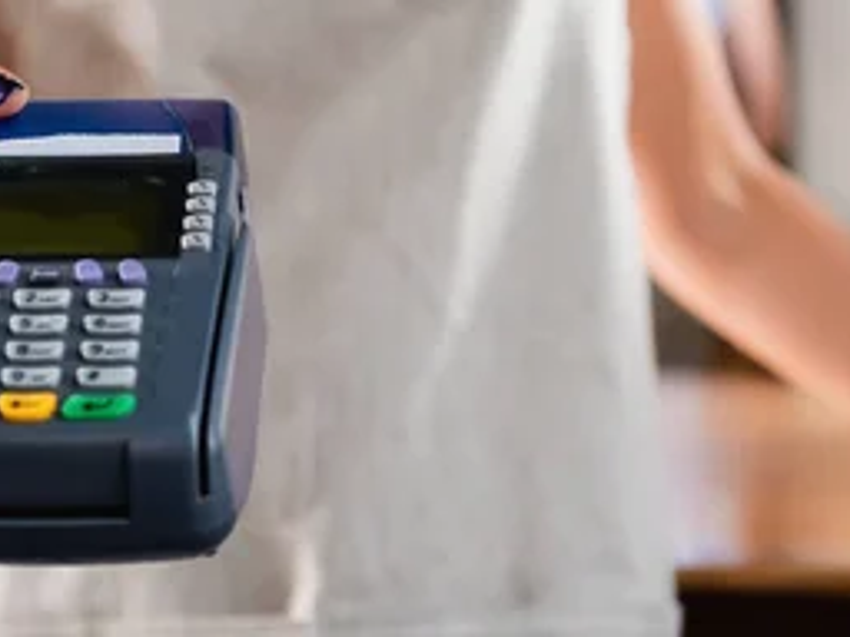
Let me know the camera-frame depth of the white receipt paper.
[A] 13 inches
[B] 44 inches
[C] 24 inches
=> B
